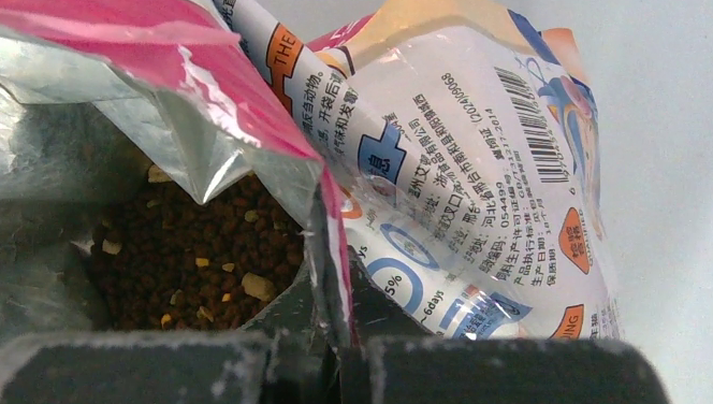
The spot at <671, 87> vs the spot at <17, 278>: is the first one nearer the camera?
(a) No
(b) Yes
a
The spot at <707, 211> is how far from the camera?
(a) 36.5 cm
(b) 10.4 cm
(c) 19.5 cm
a
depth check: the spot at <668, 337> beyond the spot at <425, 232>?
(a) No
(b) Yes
b
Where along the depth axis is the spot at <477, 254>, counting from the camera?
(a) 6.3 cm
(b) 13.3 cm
b
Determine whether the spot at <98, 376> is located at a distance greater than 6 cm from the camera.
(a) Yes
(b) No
b
